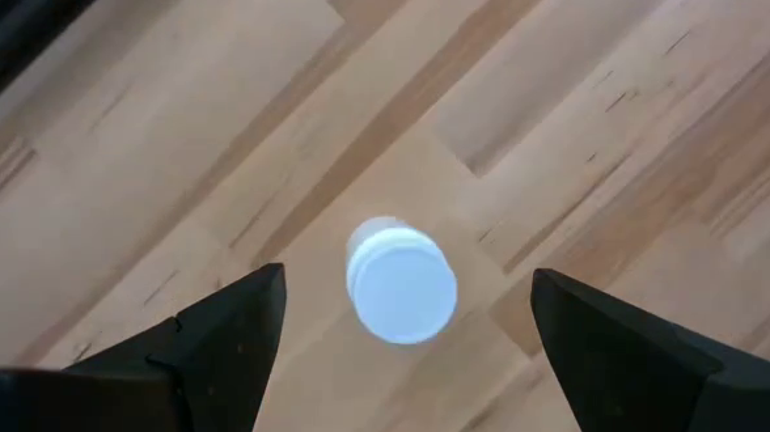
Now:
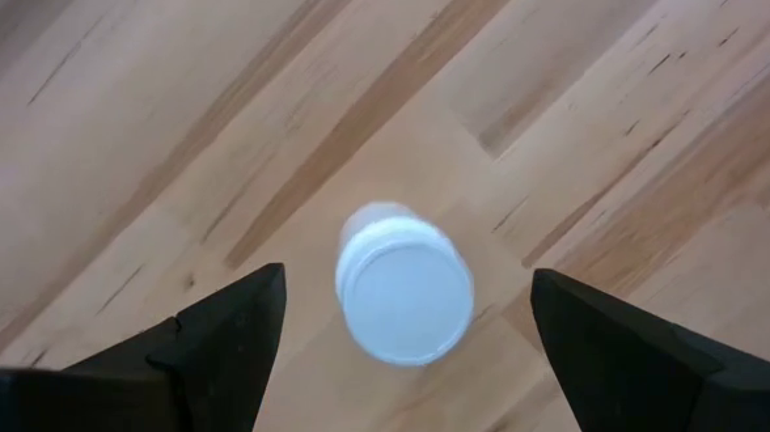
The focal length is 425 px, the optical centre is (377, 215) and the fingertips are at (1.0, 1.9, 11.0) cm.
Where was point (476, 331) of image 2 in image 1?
[463, 328]
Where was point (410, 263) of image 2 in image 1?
[408, 263]
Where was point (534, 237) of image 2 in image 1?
[513, 248]
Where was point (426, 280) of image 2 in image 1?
[419, 276]
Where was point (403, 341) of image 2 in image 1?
[399, 333]
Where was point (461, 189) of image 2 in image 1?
[450, 205]
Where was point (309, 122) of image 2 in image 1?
[318, 152]
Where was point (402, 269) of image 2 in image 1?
[400, 268]
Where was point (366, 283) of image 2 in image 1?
[371, 281]
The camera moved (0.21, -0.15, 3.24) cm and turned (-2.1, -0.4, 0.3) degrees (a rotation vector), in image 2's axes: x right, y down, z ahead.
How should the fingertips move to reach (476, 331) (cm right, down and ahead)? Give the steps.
Match in image 1: (463, 328)
Lens distortion: small
Corrected for the turn = (463, 328) rotated by (2.1, 0.4, -0.3) degrees = (466, 311)
Parallax in y = 311 - 331 = -20 px
Pixels from centre = 311 - 215 = 96 px
Depth = (focal length * move down - pixels from centre * move ahead) / parallax = (425 * (-0.15) - 96 * 3.24) / (-20) = (-63.75 - 311.04) / (-20) = -374.79 / (-20) = 18.7 cm
Right of the camera = (x - centre x) * depth / focal length = (476 - 377) * 18.7 / 425 = 4.4 cm
Down from the camera = (y - centre y) * depth / focal length = (331 - 215) * 18.7 / 425 = 5.1 cm
Offset = (right, down, depth) - fingertips = (4.4, 5.1, 18.7) - (1.0, 1.9, 11.0) = (3.4, 3.2, 7.7) cm
Between the fingers? no
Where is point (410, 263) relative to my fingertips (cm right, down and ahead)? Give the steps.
Match in image 1: (408, 263)
Lens distortion: small
Corrected for the turn = (408, 263) rotated by (2.1, 0.4, -0.3) degrees = (411, 247)
Parallax in y = 247 - 263 = -16 px
Pixels from centre = 247 - 215 = 32 px
Depth = (focal length * move down - pixels from centre * move ahead) / parallax = (425 * (-0.15) - 32 * 3.24) / (-16) = (-63.75 - 103.68) / (-16) = -167.43 / (-16) = 10.5 cm
Right of the camera = (x - centre x) * depth / focal length = (410 - 377) * 10.5 / 425 = 0.8 cm
Down from the camera = (y - centre y) * depth / focal length = (263 - 215) * 10.5 / 425 = 1.2 cm
Offset = (right, down, depth) - fingertips = (0.8, 1.2, 10.5) - (1.0, 1.9, 11.0) = (-0.2, -0.7, -0.5) cm
Between the fingers? yes
